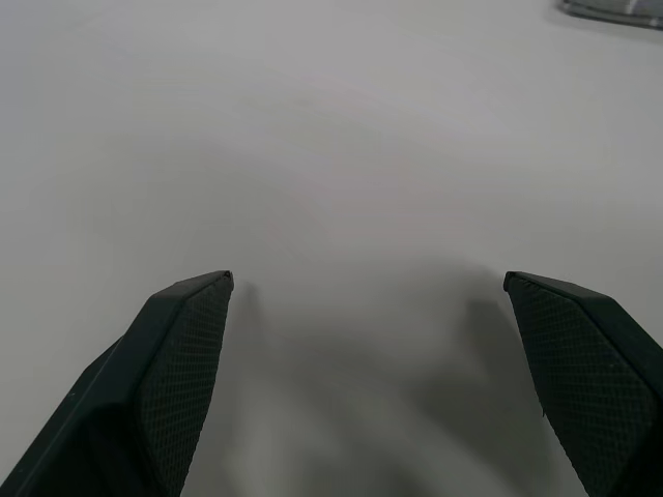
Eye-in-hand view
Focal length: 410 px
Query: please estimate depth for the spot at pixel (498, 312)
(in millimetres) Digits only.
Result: 101
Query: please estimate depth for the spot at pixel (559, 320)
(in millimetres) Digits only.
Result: 76
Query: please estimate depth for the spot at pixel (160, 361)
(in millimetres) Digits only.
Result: 61
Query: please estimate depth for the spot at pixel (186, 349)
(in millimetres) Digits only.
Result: 71
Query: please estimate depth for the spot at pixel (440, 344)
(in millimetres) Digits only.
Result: 99
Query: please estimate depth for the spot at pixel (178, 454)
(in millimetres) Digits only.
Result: 67
